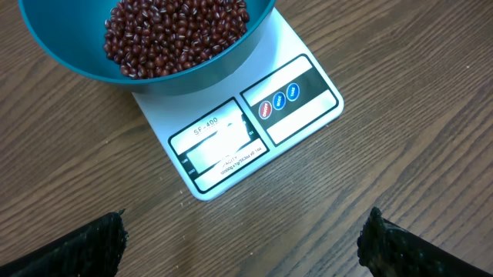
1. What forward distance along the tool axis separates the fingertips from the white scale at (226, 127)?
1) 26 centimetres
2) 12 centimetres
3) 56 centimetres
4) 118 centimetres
2
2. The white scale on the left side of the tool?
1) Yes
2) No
1
